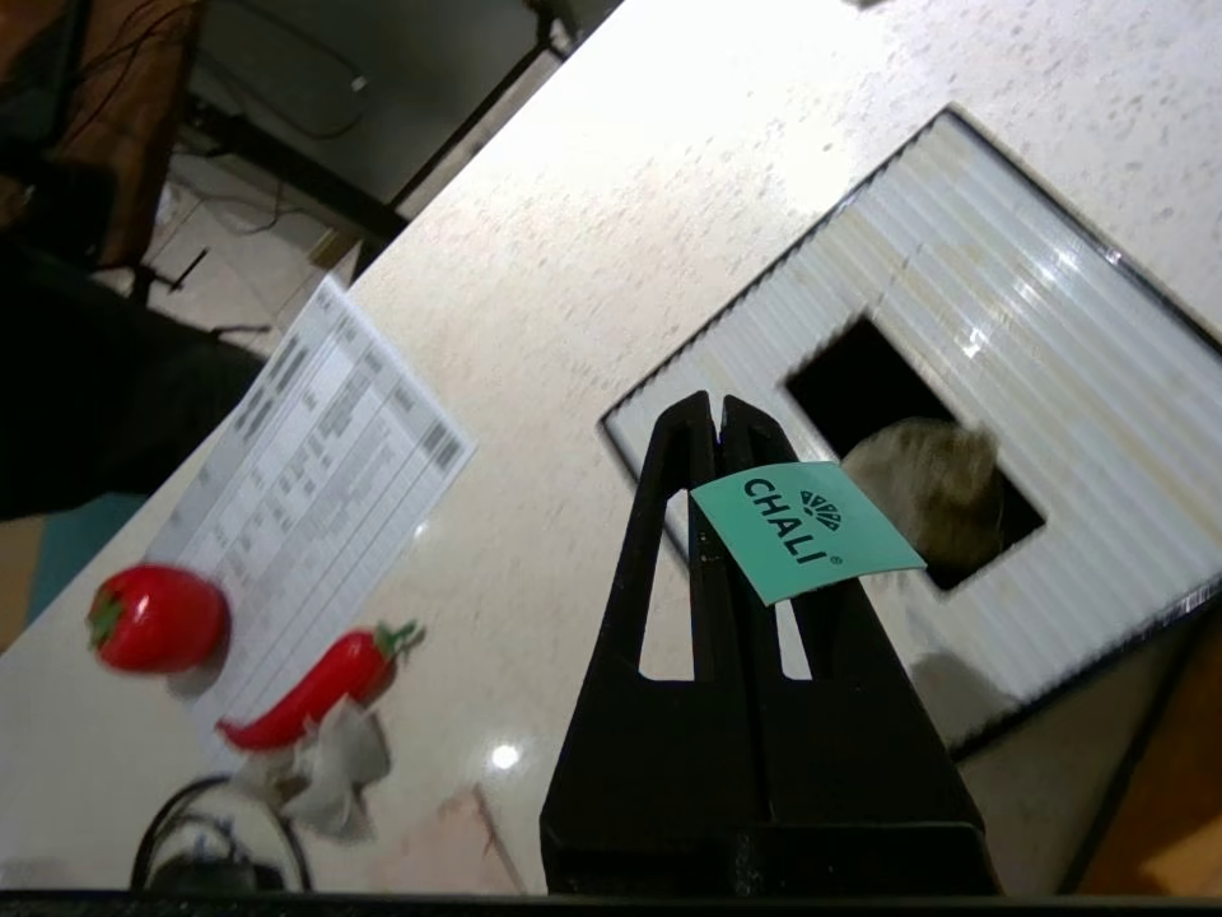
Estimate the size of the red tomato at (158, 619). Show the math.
Actual span ≈ 7.1 cm
Opposite edges: (158, 564), (158, 675)
Span in pixels = 675 - 564 = 111 px
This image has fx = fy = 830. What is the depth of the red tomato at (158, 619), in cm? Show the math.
Distance = focal length · actual span / span in pixels = 830 · 7.1 / 111 = 53.1 cm
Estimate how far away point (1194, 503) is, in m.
0.174
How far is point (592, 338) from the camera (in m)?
0.457
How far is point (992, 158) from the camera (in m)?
0.209
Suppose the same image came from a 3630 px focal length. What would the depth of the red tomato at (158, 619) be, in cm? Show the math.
Distance = focal length · actual span / span in pixels = 3630 · 7.1 / 111 = 232.2 cm
